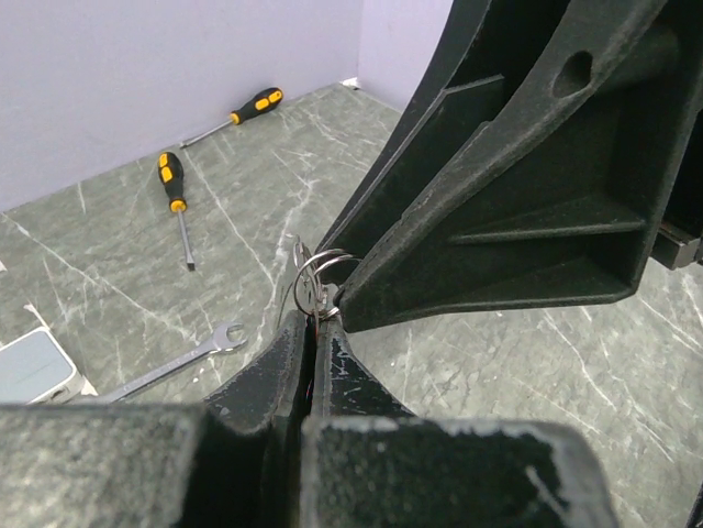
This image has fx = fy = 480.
the surface at [529, 349] depth estimate - 18.6 inches.
the surface at [0, 113] or the surface at [196, 29] in front - The surface at [0, 113].
depth order the surface at [669, 400] vs the surface at [44, 427] - farther - The surface at [669, 400].
the surface at [109, 209]/the surface at [539, 89] farther from lens - The surface at [109, 209].
distance between the surface at [44, 427] and the surface at [669, 400] - 21.0 inches.
